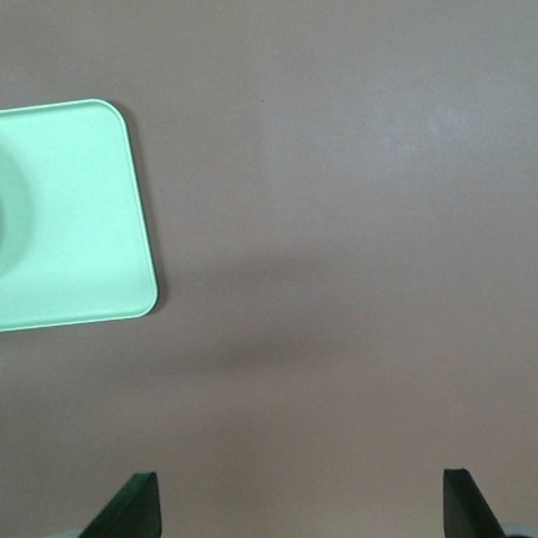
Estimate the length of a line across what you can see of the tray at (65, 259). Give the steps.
Physical size ~ 26.8 cm
Edge pixels: (22, 109), (45, 326)
Size in pixels = sqrt((45 - 22)**2 + (326 - 109)**2) = 218 px
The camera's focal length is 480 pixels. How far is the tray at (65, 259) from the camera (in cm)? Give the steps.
Depth = focal length * physical size / size in pixels = 480 * 26.8 / 218 = 59.0 cm
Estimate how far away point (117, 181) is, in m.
0.586
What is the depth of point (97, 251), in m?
0.606
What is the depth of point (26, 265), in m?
0.611
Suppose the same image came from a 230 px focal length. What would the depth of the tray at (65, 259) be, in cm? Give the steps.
Depth = focal length * physical size / size in pixels = 230 * 26.8 / 218 = 28.3 cm
